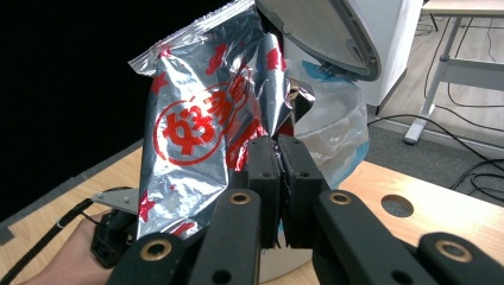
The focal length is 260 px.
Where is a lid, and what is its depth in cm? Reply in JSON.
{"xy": [321, 24], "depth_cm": 24.3}
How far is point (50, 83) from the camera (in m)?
1.105
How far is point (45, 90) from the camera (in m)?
1.100
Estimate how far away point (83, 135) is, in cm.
131.1
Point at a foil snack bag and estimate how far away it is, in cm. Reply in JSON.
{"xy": [214, 67], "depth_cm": 15.7}
